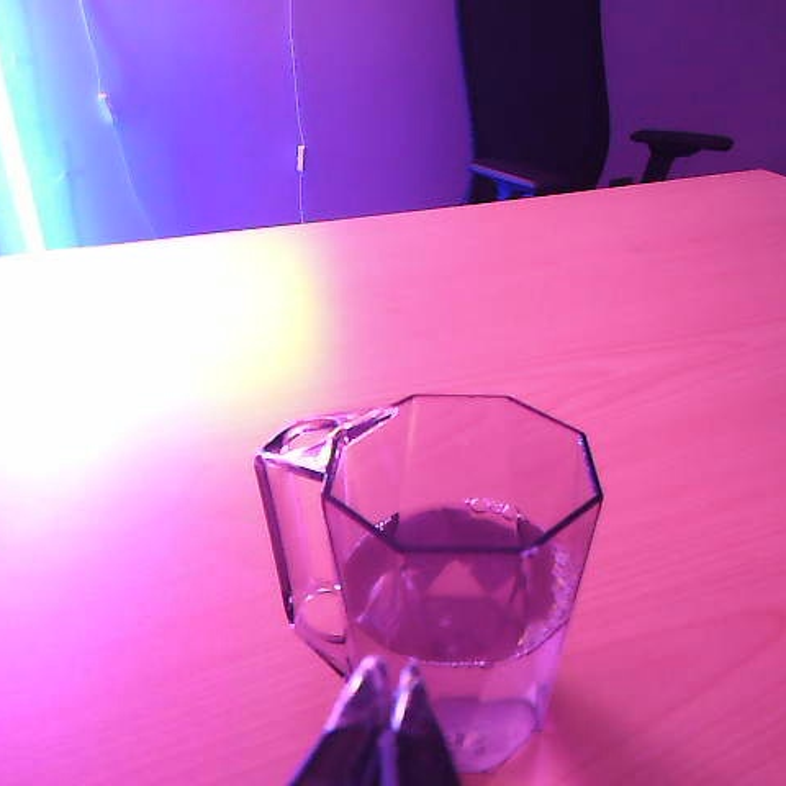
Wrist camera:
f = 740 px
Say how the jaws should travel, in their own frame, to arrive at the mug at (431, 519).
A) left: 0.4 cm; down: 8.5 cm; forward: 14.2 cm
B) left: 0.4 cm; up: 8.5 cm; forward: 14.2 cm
A
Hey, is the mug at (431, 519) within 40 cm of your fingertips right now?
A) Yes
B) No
A
